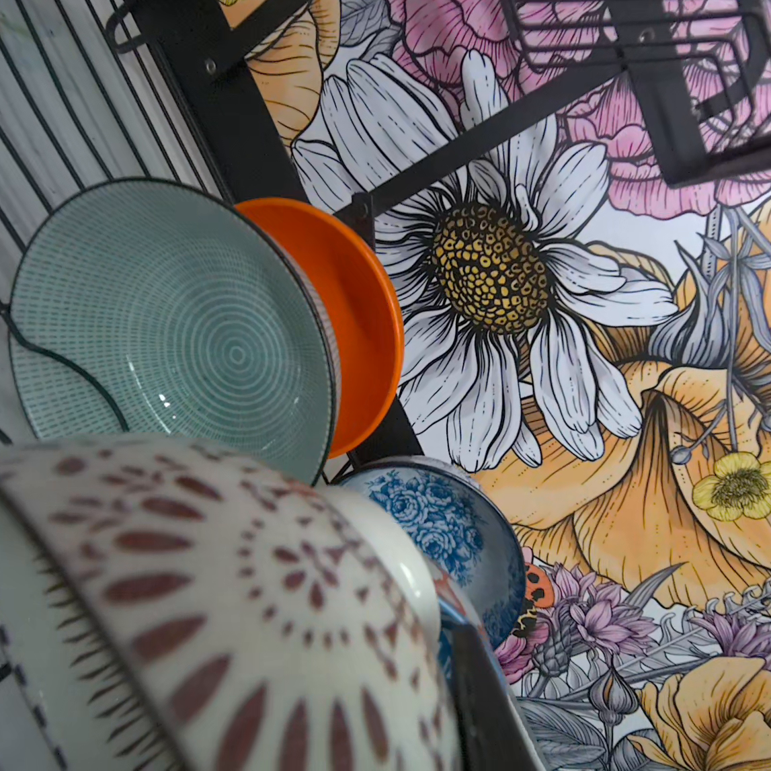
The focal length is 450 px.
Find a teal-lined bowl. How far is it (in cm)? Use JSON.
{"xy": [158, 290], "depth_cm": 16.2}
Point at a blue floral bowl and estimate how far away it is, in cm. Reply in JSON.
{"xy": [449, 517], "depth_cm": 26.9}
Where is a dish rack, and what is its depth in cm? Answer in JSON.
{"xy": [86, 94], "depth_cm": 21.7}
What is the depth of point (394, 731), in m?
0.052
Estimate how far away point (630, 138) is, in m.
0.299
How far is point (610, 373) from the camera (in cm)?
35.3
